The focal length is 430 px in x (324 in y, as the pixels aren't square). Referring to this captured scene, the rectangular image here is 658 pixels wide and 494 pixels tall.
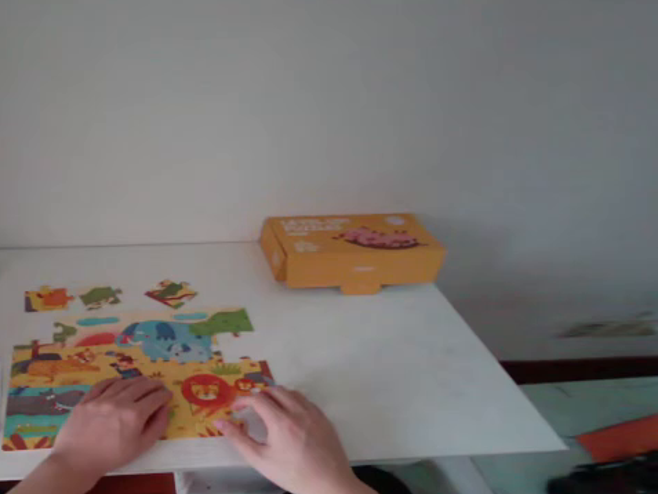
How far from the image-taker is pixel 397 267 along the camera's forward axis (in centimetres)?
71.0

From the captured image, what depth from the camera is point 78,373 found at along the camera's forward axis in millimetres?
417

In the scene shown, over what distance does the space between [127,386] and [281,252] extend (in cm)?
34.5

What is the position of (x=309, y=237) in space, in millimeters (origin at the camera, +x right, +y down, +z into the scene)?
(-27, -20, 687)

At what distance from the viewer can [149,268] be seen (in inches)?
24.54

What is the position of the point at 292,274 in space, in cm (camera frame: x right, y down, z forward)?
(-4.5, 4.7, 64.4)

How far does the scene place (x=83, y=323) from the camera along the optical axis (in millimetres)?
485

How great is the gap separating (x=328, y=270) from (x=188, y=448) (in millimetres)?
376

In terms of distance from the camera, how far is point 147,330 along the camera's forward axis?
0.508 meters

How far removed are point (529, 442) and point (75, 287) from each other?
597mm

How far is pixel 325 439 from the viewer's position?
1.271ft

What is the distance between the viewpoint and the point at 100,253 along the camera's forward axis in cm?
63.0

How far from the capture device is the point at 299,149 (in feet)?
3.101

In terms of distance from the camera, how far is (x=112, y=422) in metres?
0.334

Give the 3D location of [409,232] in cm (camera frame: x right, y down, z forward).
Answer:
(10.6, -2.3, 75.5)

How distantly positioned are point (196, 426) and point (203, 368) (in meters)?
0.096
